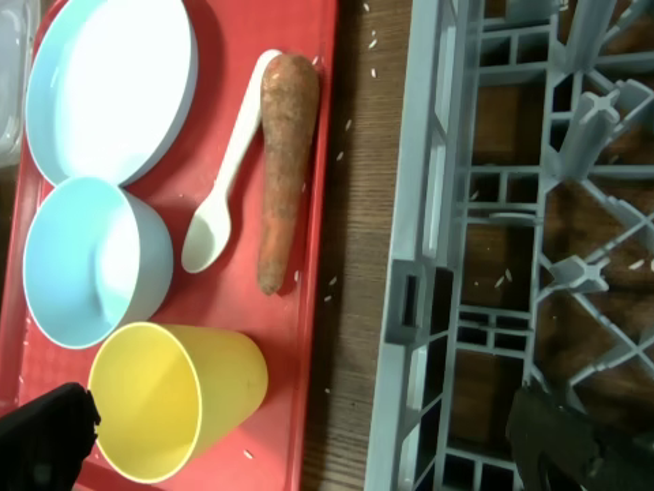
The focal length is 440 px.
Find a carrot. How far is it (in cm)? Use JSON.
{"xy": [282, 162], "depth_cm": 26.4}
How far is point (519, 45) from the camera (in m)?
0.224
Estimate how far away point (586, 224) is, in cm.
21.4
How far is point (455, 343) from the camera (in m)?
0.225
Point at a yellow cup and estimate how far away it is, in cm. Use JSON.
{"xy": [175, 401], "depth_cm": 27.2}
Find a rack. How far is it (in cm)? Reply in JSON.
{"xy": [549, 205], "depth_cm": 22.1}
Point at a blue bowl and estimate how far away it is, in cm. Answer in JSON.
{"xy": [91, 266], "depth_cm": 34.8}
